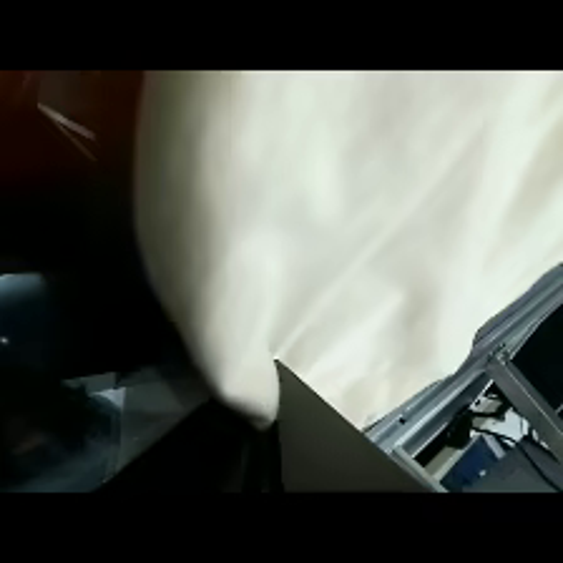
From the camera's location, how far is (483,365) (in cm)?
53.5

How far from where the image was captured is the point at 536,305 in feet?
1.988

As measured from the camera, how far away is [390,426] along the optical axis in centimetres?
44.5

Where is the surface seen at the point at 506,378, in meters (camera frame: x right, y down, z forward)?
(0.213, 0.077, 0.526)

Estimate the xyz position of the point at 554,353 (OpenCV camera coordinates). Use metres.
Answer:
(0.318, 0.068, 0.657)

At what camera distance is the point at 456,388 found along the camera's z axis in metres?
0.501

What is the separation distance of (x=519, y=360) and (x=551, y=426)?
0.628 feet

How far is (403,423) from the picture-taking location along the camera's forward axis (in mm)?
457

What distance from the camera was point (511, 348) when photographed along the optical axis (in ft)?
1.825

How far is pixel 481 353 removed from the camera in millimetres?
532

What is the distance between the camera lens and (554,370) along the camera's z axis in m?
0.658

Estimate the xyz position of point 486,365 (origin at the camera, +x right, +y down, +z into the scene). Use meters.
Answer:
(0.199, 0.067, 0.536)

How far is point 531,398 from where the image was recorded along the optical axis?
50.8 cm
